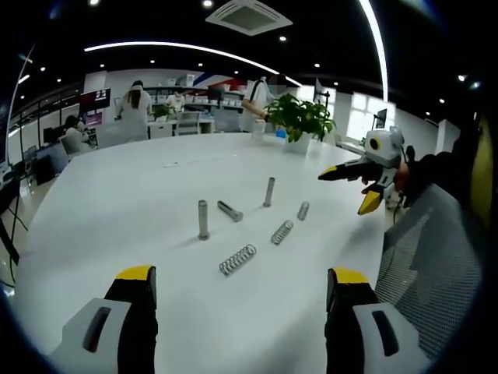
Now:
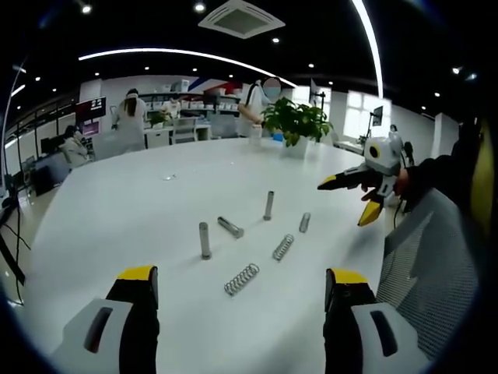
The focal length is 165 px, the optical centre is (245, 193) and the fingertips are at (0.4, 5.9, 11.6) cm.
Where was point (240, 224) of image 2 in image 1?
[240, 209]
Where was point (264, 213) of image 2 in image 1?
[264, 200]
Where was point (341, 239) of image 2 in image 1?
[340, 229]
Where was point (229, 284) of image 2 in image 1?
[225, 263]
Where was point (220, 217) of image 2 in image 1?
[220, 201]
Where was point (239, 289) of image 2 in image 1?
[235, 269]
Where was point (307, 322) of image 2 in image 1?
[308, 319]
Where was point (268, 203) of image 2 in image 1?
[268, 190]
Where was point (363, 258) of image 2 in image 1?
[363, 246]
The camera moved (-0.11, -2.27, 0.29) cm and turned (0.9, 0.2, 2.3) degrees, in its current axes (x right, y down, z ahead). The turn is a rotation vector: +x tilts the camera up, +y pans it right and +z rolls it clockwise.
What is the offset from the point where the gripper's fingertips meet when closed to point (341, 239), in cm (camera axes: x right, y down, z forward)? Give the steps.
Same point in image 1: (340, 229)
Lens distortion: too large to triangulate
Depth ≈ 27.1 cm
Right of the camera ≈ 18.8 cm
Down from the camera ≈ 8.9 cm
Offset = (right, down, depth) − fingertips = (18.8, 8.9, 27.1) − (0.4, 5.9, 11.6) = (18.4, 3.0, 15.5) cm
Between the fingers? no
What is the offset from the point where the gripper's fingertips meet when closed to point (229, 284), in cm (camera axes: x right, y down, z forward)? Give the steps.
Same point in image 1: (225, 263)
Lens distortion: too large to triangulate
Depth ≈ 17.7 cm
Right of the camera ≈ -1.8 cm
Down from the camera ≈ 11.0 cm
Offset = (right, down, depth) − fingertips = (-1.8, 11.0, 17.7) − (0.4, 5.9, 11.6) = (-2.2, 5.1, 6.1) cm
Between the fingers? no
